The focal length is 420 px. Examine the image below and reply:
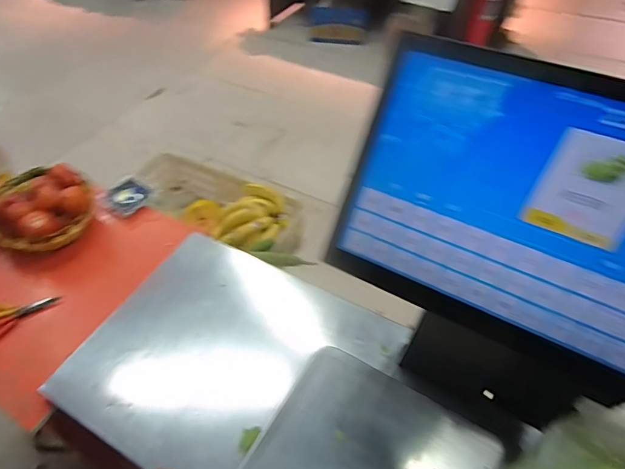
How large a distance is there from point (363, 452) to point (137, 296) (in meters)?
0.529

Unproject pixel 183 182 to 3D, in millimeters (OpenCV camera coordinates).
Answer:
(-539, -213, 1697)

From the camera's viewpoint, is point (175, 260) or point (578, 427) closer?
point (578, 427)

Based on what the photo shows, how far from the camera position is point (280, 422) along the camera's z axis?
613mm

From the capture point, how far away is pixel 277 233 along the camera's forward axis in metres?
1.325

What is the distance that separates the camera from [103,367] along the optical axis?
2.427 feet

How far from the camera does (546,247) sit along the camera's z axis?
1.246 ft

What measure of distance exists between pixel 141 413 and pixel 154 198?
1.020 meters

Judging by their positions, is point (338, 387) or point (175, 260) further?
point (175, 260)

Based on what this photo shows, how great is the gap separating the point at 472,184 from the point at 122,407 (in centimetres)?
66.9

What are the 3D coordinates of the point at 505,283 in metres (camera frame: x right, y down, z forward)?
(0.170, 0.046, 0.398)

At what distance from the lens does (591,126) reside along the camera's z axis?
1.135ft

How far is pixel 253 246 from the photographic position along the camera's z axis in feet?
4.199

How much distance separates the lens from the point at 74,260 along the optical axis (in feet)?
3.182

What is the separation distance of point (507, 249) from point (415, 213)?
8.5 centimetres

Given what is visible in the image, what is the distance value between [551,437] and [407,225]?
0.867 ft

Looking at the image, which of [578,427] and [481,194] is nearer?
[481,194]

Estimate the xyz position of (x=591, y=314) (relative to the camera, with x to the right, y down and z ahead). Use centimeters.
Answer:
(23.4, 7.0, 38.3)

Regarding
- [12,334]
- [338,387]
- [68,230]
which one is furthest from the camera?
[68,230]

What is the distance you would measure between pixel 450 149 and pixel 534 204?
0.083 m

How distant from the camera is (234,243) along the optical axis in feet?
4.325

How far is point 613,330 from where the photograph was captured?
379mm

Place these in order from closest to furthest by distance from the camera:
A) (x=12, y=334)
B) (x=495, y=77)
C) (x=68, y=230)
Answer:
1. (x=495, y=77)
2. (x=12, y=334)
3. (x=68, y=230)
